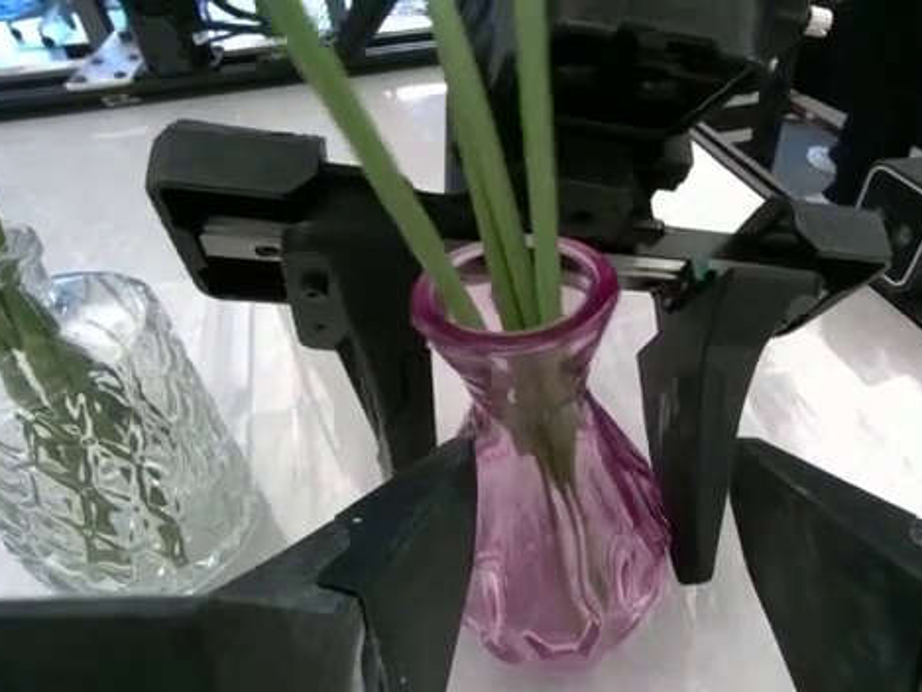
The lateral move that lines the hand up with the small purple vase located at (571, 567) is 0.5 cm left.
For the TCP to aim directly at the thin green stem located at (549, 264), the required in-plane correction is 0.9 cm left and 3.4 cm up.
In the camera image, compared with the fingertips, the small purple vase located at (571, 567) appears lower.
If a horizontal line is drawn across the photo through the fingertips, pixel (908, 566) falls below it.
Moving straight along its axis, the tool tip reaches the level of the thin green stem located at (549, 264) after 0.9 cm.
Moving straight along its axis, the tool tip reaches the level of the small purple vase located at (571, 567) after 1.6 cm.
